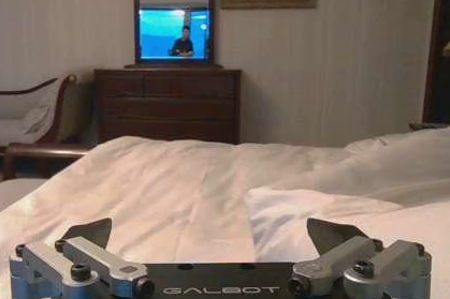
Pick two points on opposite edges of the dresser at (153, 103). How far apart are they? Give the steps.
Actual span: about 111.3 cm
Opposite edges: (95, 103), (238, 105)
Apparent span = sqrt((238 - 95)^2 + (105 - 103)^2) = 143 px
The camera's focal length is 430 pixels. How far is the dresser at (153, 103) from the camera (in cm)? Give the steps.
Depth = focal length * actual span / apparent span = 430 * 111.3 / 143 = 334.7 cm
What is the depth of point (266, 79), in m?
3.643
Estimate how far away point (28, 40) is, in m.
3.798
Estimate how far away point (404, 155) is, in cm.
90.4
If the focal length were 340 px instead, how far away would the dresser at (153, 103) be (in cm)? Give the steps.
Depth = focal length * actual span / apparent span = 340 * 111.3 / 143 = 264.6 cm
